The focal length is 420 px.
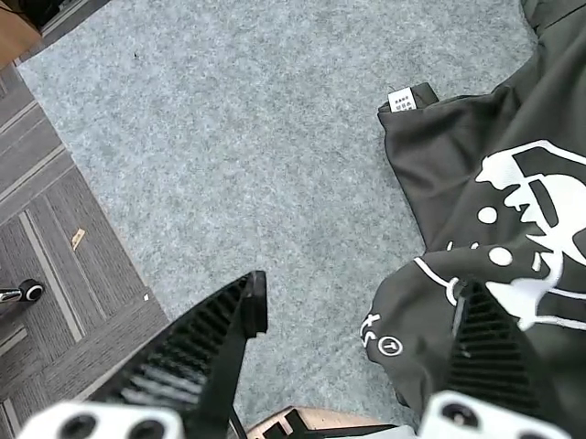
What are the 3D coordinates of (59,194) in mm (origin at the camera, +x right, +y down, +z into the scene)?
(-716, -68, 1341)

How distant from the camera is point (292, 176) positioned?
29.9 centimetres

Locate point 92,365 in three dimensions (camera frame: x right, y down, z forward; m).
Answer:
(-0.527, 0.416, 1.158)

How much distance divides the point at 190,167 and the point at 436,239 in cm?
18.8

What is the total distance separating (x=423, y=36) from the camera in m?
0.29

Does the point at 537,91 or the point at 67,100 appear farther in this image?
the point at 67,100

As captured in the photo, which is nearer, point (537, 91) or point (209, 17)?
point (537, 91)

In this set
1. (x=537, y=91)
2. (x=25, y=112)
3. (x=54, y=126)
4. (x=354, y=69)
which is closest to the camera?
(x=537, y=91)

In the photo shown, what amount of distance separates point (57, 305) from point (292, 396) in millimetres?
1199

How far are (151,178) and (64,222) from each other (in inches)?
44.38

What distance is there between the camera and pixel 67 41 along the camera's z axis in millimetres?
404

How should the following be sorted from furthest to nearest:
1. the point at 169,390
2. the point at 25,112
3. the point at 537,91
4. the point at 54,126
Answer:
1. the point at 25,112
2. the point at 54,126
3. the point at 537,91
4. the point at 169,390

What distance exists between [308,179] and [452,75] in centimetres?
11.8

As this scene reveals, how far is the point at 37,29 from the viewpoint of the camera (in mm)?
1645

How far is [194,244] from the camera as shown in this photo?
0.31 metres

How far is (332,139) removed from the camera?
0.29 meters

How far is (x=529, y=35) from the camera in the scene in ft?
0.89

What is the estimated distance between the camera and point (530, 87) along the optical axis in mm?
259

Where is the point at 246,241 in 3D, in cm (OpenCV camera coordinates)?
(-2.6, 1.9, 29.8)

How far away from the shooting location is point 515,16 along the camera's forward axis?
27.6 centimetres

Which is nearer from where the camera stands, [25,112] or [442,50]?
[442,50]

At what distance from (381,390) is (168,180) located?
0.22 meters

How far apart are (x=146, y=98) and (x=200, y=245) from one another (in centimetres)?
14.3
